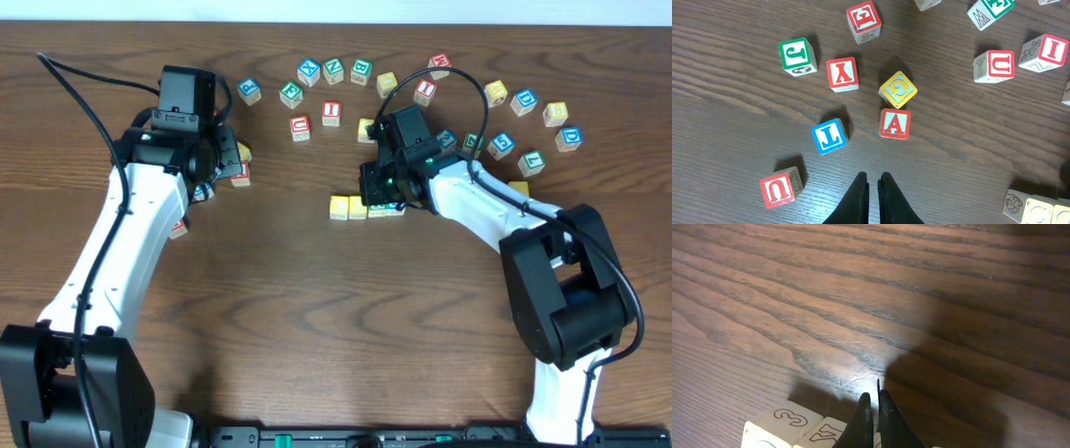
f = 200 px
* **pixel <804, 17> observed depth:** 0.245 m
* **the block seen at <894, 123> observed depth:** 0.212 m
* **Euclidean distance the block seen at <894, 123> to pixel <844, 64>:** 0.082 m
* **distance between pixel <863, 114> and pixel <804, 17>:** 0.138 m
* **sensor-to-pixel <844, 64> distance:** 0.213 m
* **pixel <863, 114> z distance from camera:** 0.242 m
